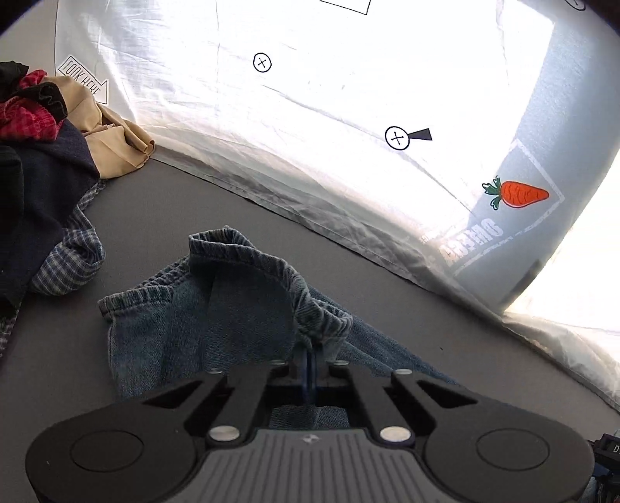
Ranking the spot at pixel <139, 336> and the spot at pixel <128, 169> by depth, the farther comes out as the spot at pixel <128, 169>.
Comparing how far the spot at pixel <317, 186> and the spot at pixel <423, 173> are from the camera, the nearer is the spot at pixel <423, 173>.
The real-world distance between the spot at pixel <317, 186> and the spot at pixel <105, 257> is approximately 0.286 meters.
